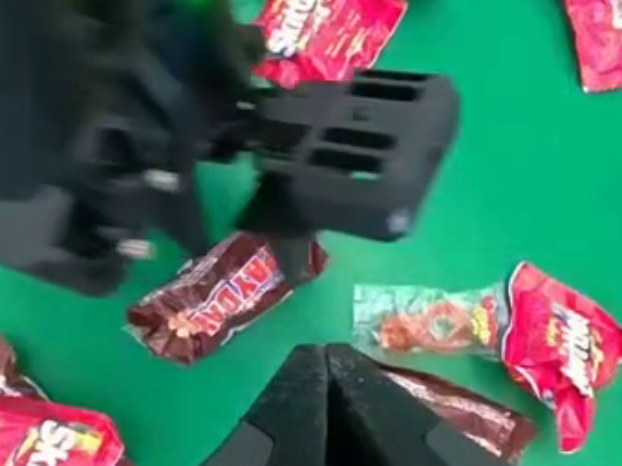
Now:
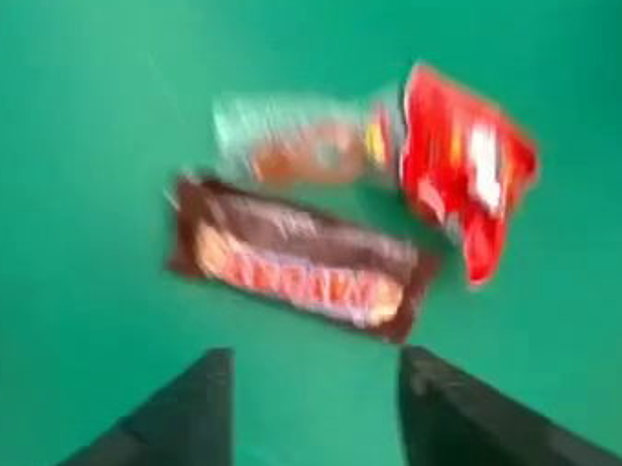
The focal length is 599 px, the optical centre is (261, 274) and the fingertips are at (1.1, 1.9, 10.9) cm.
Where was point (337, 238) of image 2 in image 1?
[446, 403]
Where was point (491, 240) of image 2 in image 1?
[581, 413]
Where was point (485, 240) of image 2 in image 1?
[576, 413]
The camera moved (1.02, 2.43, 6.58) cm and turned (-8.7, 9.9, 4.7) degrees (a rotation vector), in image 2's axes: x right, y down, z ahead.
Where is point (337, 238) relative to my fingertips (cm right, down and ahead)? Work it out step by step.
In image 1: (446, 403)
Lens distortion: small
Corrected for the turn = (446, 403) rotated by (8.7, -9.9, -4.7) degrees = (341, 297)
Disparity in y = 297 - 238 = 59 px
Pixels from centre = 297 - 274 = 23 px
Depth = (focal length · move down - pixels from centre · move ahead) / disparity = (599 · 2.43 - 23 · 6.58) / 59 = (1455.57 - 151.34) / 59 = 1304.23 / 59 = 22.1 cm
Right of the camera = (x - centre x) · depth / focal length = (337 - 261) · 22.1 / 599 = 2.8 cm
Down from the camera = (y - centre y) · depth / focal length = (238 - 274) · 22.1 / 599 = -1.3 cm
From the fingertips = (right, down, depth) - fingertips = (2.8, -1.3, 22.1) - (1.1, 1.9, 10.9) = (1.7, -3.2, 11.2) cm
Between the fingers? no
